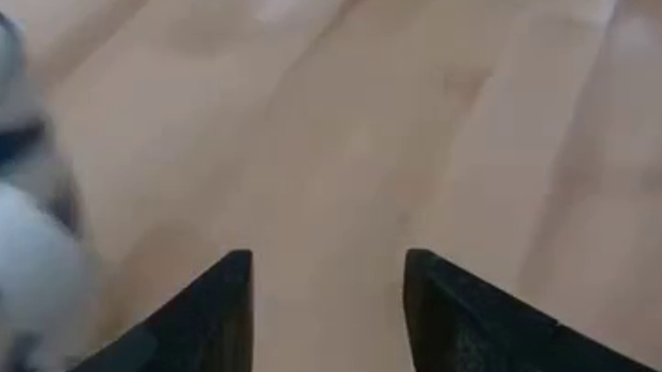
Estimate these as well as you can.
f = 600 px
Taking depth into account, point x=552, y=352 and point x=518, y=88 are 240 mm apart.
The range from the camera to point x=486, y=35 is 323 mm.
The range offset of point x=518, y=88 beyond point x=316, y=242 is 60 mm.
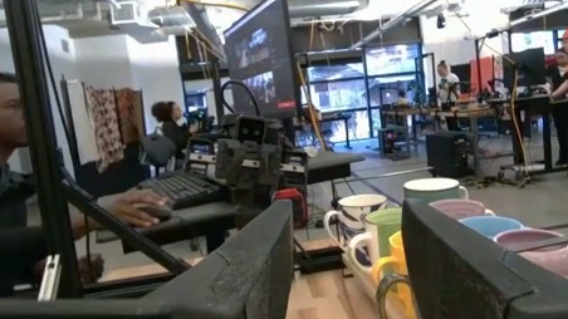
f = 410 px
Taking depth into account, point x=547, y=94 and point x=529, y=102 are 190 mm apart.
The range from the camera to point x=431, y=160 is 5049 mm.
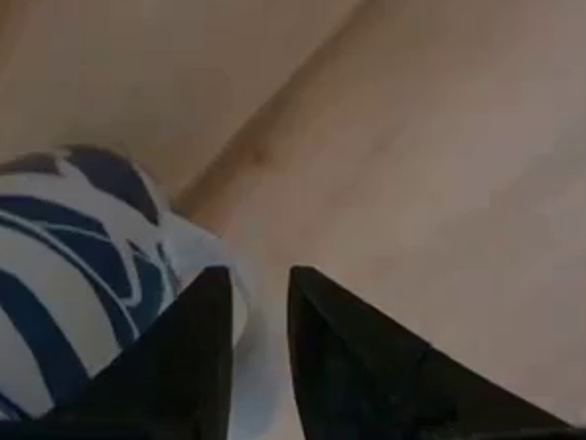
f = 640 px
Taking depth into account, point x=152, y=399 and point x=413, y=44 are 131 mm apart.
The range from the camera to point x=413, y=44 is 169 mm.
